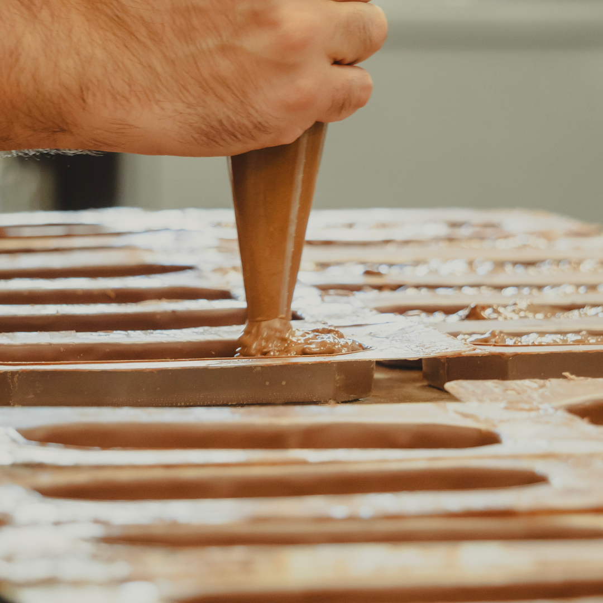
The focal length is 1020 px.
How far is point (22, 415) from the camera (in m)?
0.37
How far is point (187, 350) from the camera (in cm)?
46.7
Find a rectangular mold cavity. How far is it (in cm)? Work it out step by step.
Position in the image: (287, 483)
Endpoints: (30, 487), (544, 479)
Size in pixels = √((544 - 30)² + (487 - 479)²) = 514 px
Physical size ≈ 17.0 cm
Depth = focal length × physical size / size in pixels = 1020 × 17.0 / 514 = 33.7 cm
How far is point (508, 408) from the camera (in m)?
0.39
